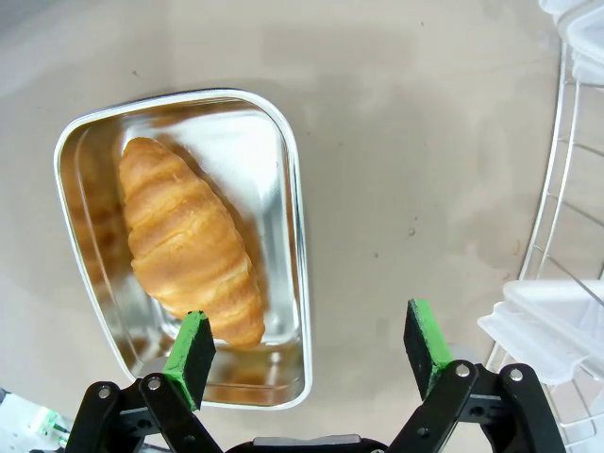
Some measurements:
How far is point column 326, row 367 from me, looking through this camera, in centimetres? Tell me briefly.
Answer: 25.4 cm, roughly.
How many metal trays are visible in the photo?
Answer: One.
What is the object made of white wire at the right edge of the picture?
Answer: A white wire rack.
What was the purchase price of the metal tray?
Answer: The photo cannot show that.
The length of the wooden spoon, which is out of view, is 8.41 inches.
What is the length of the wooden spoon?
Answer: The wooden spoon is 8.41 inches long.
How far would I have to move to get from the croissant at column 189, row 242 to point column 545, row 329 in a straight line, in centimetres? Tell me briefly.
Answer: Estimated: 17.4 cm.
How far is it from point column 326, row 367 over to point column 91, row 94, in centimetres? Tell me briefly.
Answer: Approximately 25.8 cm.
